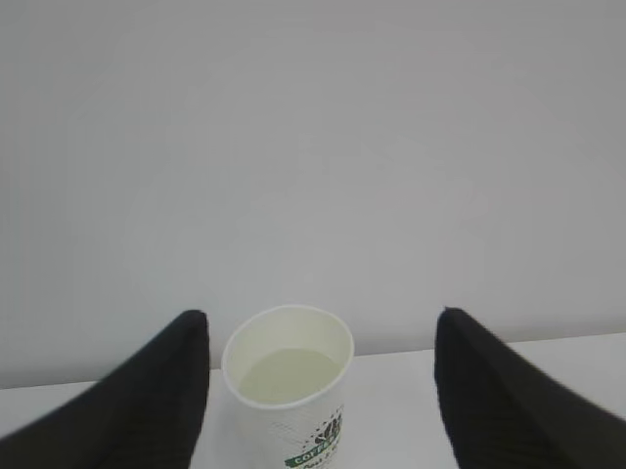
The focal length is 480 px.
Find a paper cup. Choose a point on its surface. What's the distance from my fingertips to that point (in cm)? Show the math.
Where the fingertips would meet: at (322, 345), depth: about 12.0 cm
Paper cup: at (296, 434), depth: about 28.1 cm
Ahead = object depth - fingertip depth = 28.1 - 12.0 = 16.1 cm
Right of the fingertips: about -1.2 cm
Down from the fingertips: about 9.4 cm
Total distance = sqrt(ahead^2 + right^2 + down^2) = sqrt(16.1^2 + (-1.2)^2 + 9.4^2) = 18.7 cm
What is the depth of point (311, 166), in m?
0.383
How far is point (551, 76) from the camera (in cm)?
36.0
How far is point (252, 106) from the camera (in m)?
0.354
